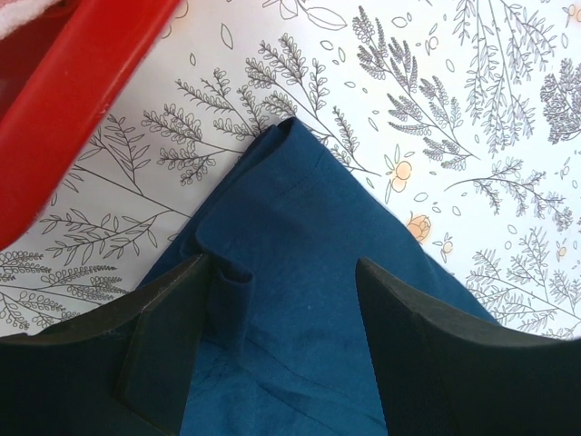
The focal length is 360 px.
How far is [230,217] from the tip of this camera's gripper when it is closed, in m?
0.04

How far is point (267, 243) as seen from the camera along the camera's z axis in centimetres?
17.9

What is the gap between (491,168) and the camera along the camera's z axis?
0.22 m

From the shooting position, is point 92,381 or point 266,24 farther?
point 266,24

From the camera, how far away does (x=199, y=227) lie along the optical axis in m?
0.16

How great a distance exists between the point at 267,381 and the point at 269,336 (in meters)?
0.03

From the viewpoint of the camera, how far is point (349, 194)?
0.19 metres

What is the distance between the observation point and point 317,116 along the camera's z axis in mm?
172

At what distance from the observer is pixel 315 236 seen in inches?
7.37

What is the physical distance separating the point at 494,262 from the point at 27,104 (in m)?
0.27

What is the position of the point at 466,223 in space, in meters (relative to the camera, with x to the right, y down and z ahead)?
(0.116, 0.002, 0.225)

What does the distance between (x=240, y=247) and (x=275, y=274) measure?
2.4cm

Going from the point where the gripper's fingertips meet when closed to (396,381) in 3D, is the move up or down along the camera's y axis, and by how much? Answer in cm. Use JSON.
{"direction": "down", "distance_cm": 2.5}

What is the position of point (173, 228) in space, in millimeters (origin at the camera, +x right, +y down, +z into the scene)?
(-50, 3, 162)

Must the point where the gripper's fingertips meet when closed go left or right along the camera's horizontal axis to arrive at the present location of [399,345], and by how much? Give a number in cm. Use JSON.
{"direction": "right", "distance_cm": 3.2}

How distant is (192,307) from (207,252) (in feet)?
0.14

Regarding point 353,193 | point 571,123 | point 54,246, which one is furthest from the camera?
point 571,123

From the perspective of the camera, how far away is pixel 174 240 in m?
0.16

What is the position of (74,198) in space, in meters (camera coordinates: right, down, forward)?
(-0.086, -0.009, 0.145)

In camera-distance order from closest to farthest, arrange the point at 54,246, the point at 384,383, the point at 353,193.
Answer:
1. the point at 384,383
2. the point at 54,246
3. the point at 353,193

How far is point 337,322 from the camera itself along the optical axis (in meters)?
0.20

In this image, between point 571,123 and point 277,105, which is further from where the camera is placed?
point 571,123

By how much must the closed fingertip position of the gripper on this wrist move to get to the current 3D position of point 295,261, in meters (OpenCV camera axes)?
(0.008, 0.003, 0.036)

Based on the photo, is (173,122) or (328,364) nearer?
(173,122)

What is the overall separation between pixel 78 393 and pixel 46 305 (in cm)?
11.5

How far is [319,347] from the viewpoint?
20.1 centimetres

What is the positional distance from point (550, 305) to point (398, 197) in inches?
7.30
